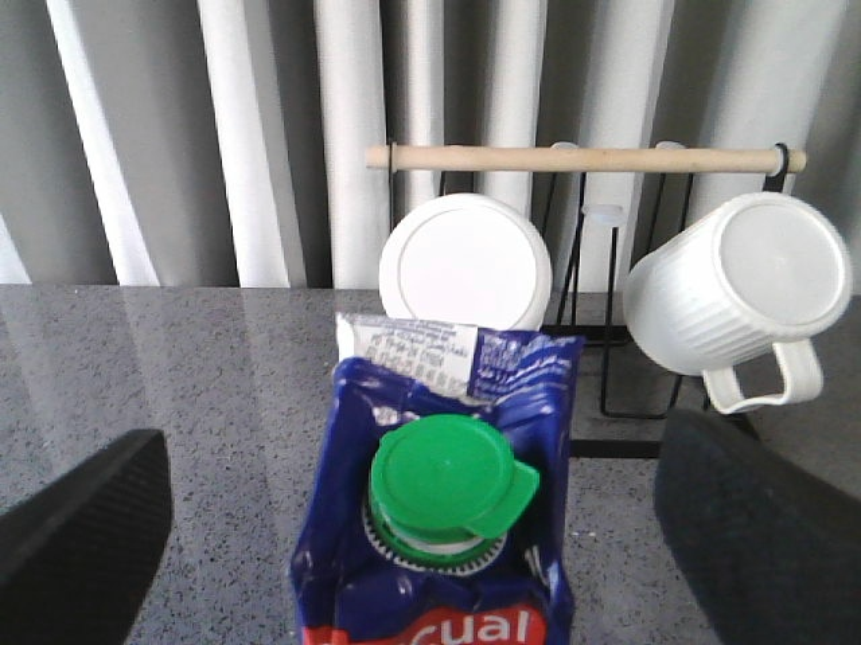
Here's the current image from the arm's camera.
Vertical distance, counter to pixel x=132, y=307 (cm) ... 0.0
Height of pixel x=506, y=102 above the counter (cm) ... 16.6
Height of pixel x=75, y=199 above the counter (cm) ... 6.9
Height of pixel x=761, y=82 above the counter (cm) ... 18.2
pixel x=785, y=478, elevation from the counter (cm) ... 23.7
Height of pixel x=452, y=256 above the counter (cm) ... 14.1
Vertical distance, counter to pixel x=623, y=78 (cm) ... 18.3
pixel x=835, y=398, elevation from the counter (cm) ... 0.0
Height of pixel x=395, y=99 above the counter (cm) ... 16.2
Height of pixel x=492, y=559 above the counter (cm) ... 17.8
